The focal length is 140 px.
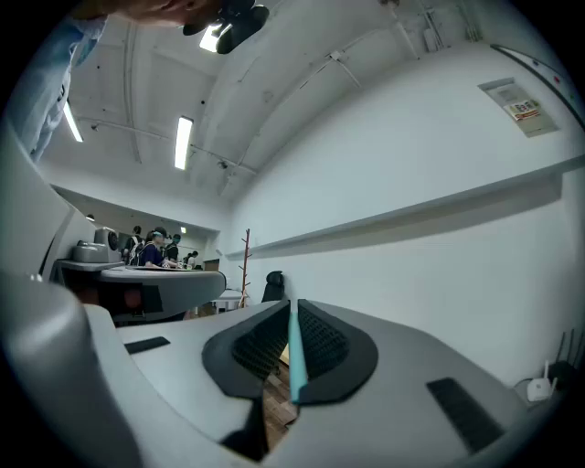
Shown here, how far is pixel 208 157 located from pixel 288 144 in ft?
5.89

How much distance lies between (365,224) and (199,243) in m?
7.79

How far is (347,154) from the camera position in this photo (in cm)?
105.7

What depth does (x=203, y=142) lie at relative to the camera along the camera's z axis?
6.731ft

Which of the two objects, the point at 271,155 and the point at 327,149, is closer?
the point at 327,149

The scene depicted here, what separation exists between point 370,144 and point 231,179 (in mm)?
2964

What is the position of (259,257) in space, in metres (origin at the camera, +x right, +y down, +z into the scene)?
(-0.565, 0.413, 2.186)

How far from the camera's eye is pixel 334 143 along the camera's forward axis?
1.21m

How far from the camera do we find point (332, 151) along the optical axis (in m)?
1.21

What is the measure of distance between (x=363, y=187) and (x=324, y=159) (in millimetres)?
579

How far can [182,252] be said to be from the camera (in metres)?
5.78

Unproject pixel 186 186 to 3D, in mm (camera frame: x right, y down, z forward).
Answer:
(-2956, -1237, 3122)

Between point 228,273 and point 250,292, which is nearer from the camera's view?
point 250,292

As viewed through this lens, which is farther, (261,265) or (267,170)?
(267,170)

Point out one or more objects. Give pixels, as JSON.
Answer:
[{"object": "straw", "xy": [294, 353]}]

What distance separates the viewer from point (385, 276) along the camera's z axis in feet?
2.63

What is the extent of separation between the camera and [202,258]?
6457mm

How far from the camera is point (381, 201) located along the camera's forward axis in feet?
2.55
